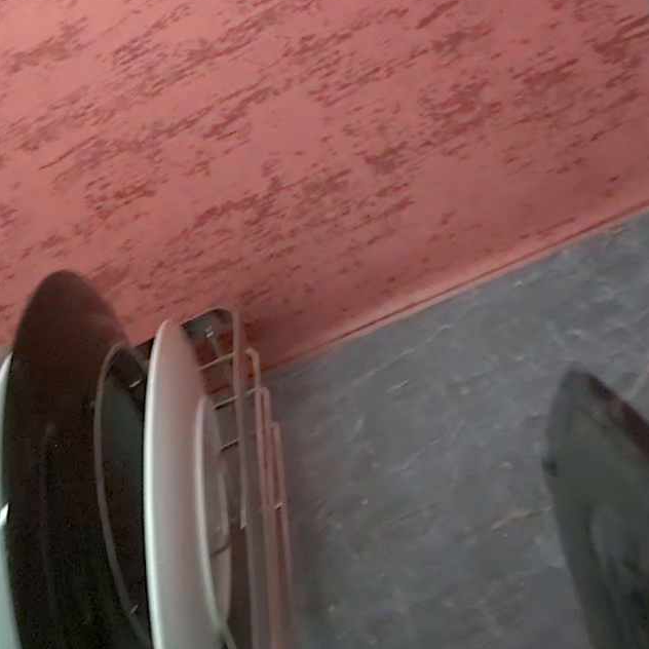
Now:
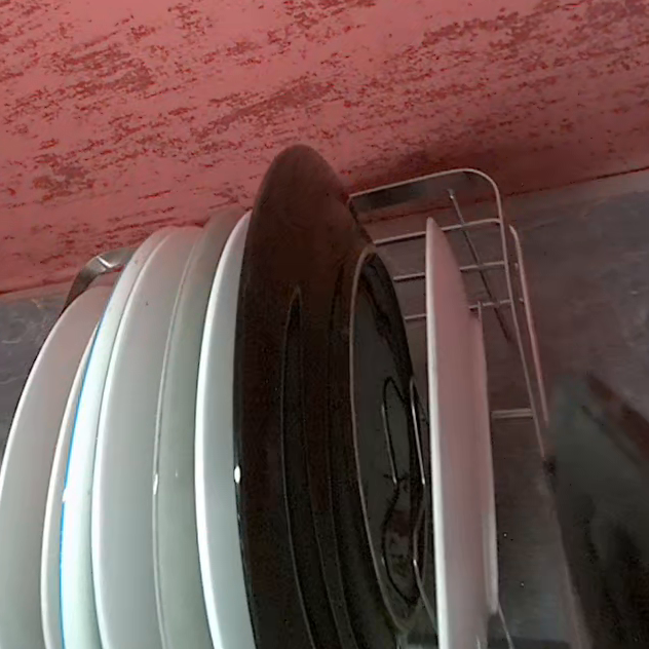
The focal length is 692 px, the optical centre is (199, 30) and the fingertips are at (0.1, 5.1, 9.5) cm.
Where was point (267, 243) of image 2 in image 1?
[33, 342]
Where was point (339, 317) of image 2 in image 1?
[89, 395]
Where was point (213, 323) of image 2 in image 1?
out of view
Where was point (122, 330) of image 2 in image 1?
out of view
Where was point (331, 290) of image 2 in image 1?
[86, 376]
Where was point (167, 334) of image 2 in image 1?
out of view
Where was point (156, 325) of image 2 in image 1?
out of view
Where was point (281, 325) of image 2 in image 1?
[45, 409]
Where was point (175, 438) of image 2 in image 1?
out of view
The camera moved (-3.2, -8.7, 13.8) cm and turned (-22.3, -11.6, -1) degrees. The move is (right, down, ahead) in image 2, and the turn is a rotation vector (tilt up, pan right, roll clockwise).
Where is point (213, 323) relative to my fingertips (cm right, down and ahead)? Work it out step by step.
Same point in image 1: out of view, so can't triangulate
Depth ~ 26.9 cm
Right of the camera ~ 0.5 cm
Down from the camera ~ 10.7 cm
From the fingertips = (right, down, depth) - fingertips = (0.5, 10.7, 26.9) - (0.1, 5.1, 9.5) = (0.4, 5.6, 17.4) cm
Would closing now pinch that exact spot? no
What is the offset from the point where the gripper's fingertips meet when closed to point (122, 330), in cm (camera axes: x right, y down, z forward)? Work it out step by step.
Same point in image 1: out of view, so can't triangulate
Depth ~ 29.6 cm
Right of the camera ~ -3.3 cm
Down from the camera ~ 12.0 cm
From the fingertips = (right, down, depth) - fingertips = (-3.3, 12.0, 29.6) - (0.1, 5.1, 9.5) = (-3.4, 6.9, 20.1) cm
Would closing now pinch that exact spot? no
